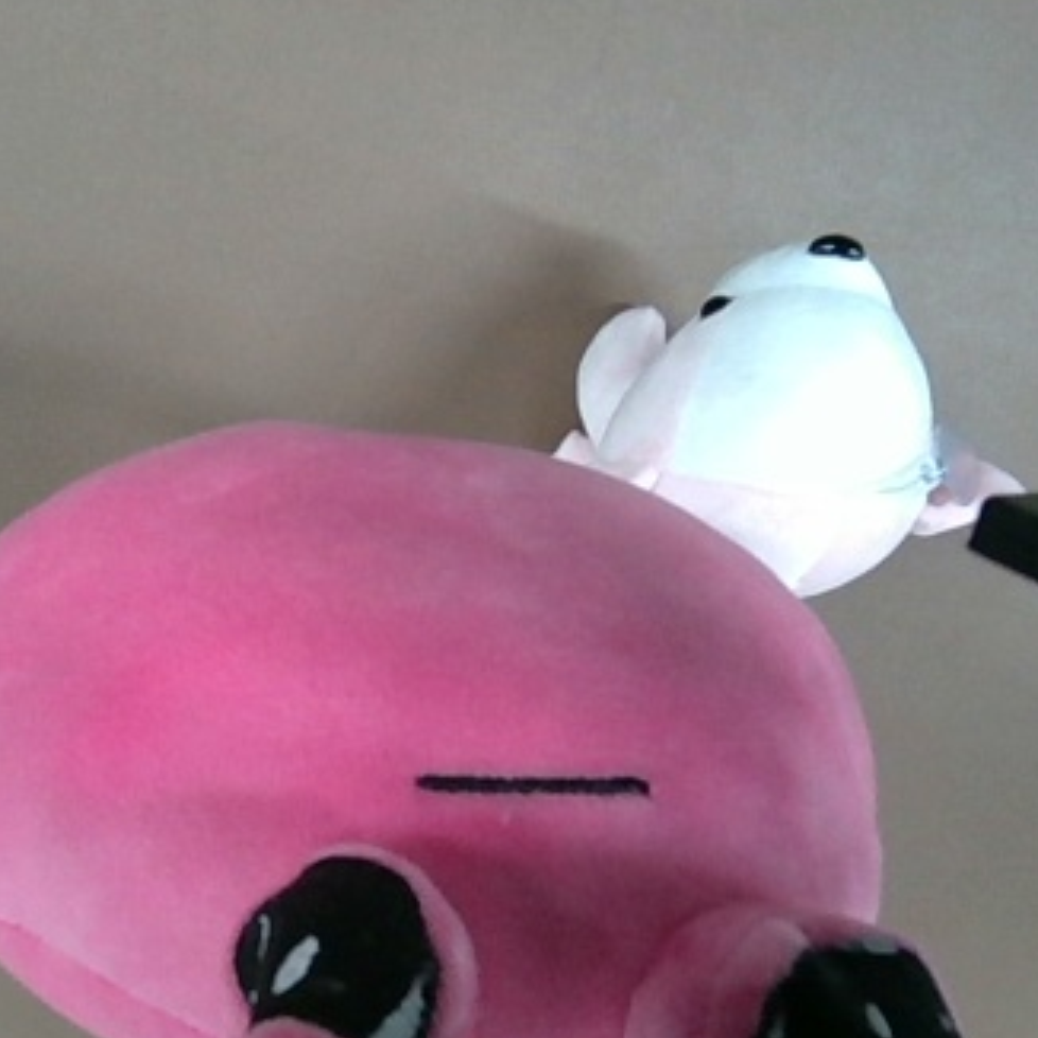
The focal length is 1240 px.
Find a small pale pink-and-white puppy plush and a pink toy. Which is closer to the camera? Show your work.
Small pale pink-and-white puppy plush: at (778, 418), depth ≈ 35.1 cm
Pink toy: at (351, 759), depth ≈ 19.5 cm
Comparison: 19.5 < 35.1
Answer: pink toy
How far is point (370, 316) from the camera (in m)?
0.48
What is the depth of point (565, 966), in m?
0.19
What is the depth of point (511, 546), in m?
0.20
